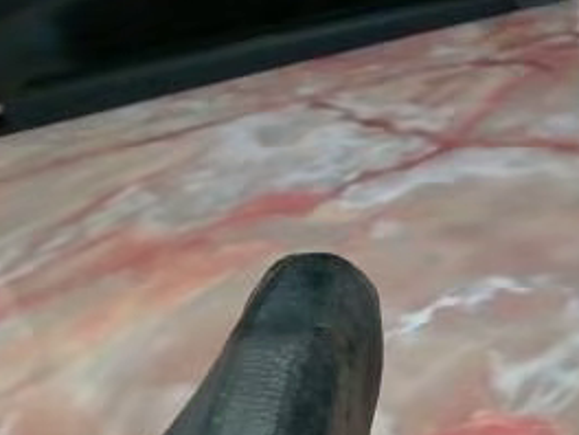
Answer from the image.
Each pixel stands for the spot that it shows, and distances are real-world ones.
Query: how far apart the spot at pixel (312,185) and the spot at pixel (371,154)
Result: 0.050 m
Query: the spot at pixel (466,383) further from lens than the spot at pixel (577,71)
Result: no
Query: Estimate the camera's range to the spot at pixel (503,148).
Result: 0.540 m
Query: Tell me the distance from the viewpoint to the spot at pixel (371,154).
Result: 0.588 m
